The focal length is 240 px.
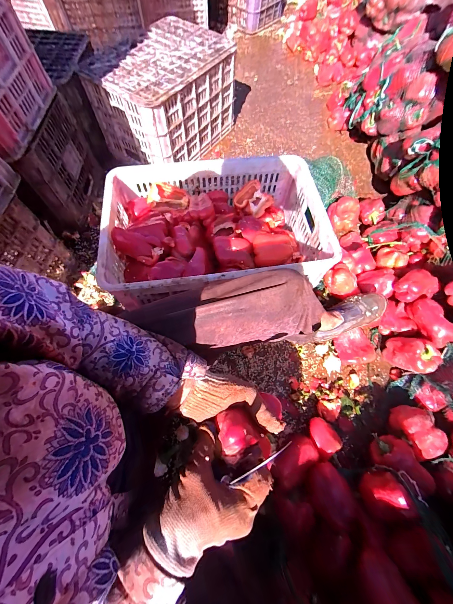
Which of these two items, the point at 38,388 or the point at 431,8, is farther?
the point at 431,8

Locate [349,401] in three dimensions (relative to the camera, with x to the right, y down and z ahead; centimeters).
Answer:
(35.0, 28.2, 67.0)

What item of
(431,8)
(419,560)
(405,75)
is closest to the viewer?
(419,560)

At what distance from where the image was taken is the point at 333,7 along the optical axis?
1.64 m

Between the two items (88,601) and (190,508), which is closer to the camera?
(88,601)

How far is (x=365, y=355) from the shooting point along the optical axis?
67.0 cm

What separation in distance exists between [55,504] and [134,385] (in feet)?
0.43

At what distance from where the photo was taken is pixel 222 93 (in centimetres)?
95.0

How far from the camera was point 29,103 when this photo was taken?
609 millimetres

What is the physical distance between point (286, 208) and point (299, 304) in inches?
19.71

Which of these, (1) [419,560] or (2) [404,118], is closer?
(1) [419,560]

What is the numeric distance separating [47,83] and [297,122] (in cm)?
105.0

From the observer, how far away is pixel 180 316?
1.065 ft

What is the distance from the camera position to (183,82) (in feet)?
2.53

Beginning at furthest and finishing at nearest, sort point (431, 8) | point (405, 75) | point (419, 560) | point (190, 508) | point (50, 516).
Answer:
point (431, 8)
point (405, 75)
point (419, 560)
point (190, 508)
point (50, 516)

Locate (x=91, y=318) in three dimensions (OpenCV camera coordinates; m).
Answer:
(-0.151, 0.019, 0.264)

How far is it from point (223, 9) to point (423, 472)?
8.351ft

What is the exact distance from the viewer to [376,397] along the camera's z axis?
674 mm

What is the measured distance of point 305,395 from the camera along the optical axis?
0.67m

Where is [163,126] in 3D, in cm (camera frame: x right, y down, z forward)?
(-21.0, -58.1, 78.1)

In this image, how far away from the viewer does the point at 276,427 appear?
0.960 feet

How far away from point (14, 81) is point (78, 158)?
25.4cm

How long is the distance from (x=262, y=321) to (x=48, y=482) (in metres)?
0.28
